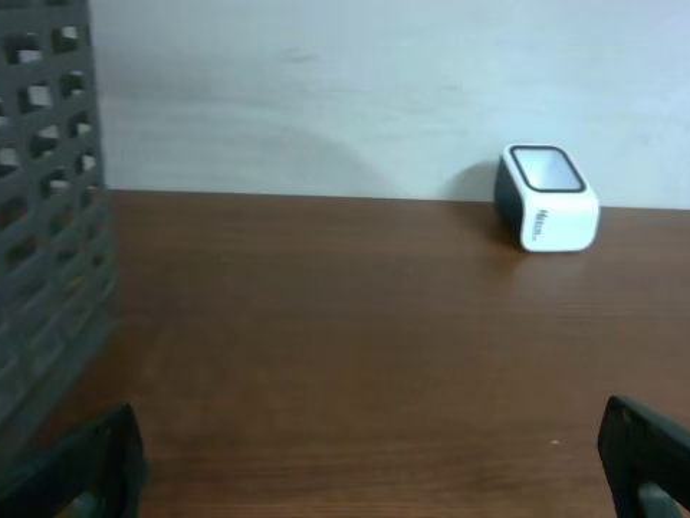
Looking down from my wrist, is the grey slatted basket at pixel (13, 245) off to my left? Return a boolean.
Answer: True
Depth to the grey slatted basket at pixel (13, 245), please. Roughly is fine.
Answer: 0.23 meters
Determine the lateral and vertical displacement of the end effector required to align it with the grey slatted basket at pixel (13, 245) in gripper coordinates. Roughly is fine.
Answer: Left by 0.18 meters, then down by 0.02 meters
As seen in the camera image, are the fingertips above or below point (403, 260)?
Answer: Below
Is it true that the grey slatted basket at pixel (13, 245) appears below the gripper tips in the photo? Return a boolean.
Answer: False
